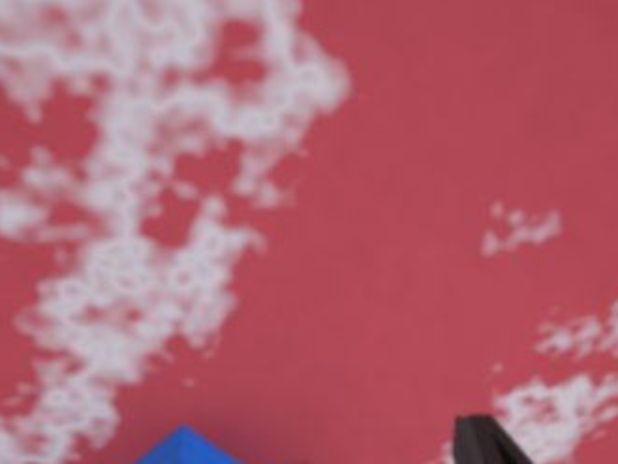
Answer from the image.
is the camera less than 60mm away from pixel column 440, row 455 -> Nope.
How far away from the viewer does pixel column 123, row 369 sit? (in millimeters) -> 134
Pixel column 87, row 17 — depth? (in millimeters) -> 105
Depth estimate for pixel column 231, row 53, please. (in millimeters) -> 110
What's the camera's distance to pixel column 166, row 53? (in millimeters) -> 109
